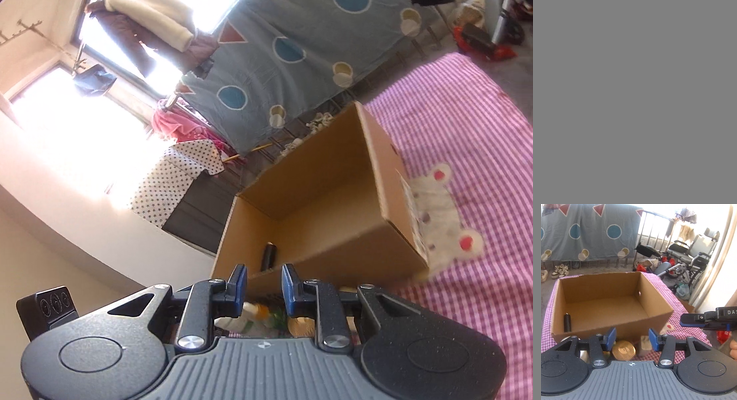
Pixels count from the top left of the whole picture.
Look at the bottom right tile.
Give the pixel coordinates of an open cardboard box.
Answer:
(605, 324)

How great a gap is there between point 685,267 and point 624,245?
87.8 cm

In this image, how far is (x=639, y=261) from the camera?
167.5 cm

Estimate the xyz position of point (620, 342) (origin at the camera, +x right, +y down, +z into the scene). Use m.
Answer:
(-0.045, 0.097, 0.261)

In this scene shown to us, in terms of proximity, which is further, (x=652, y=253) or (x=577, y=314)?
(x=652, y=253)

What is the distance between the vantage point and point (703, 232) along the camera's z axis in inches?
49.82

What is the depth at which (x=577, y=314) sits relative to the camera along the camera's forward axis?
0.330m

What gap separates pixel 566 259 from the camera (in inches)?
47.29

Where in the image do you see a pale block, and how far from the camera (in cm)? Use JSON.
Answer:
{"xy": [645, 345], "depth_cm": 26.9}

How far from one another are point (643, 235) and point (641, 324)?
1.602 meters

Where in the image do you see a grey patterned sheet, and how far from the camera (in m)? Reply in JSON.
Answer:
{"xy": [578, 232], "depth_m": 1.047}

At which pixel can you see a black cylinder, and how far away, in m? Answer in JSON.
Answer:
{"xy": [567, 323], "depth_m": 0.278}

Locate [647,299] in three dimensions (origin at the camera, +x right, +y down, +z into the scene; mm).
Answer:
(30, -8, 400)

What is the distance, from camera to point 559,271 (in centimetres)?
114.3

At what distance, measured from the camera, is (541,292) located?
3.001ft

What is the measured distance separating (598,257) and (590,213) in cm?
63.9

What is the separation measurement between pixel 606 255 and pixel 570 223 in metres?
0.685

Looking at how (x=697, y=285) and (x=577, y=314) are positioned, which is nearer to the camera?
(x=577, y=314)

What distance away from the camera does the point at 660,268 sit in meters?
1.152

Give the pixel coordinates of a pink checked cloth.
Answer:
(679, 318)

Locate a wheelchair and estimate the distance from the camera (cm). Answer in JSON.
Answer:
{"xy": [691, 253], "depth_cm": 145.8}

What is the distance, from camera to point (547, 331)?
25.1cm
